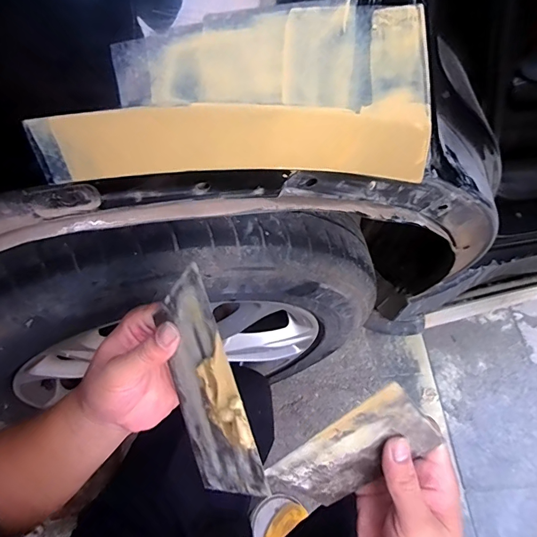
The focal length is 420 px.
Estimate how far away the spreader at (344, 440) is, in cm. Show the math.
Endpoints: (273, 492), (410, 398)
True span ≈ 13.0 cm
Apparent span = √((410 - 273)² + (492 - 398)²) = 166 px
Distance from the camera = focal length × true span / apparent span = 420 × 13.0 / 166 = 32.9 cm
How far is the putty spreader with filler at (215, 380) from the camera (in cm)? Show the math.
Endpoints: (187, 265), (262, 497)
True span ≈ 16.6 cm
Apparent span = √((262 - 187)² + (497 - 265)²) = 244 px
Distance from the camera = focal length × true span / apparent span = 420 × 16.6 / 244 = 28.6 cm
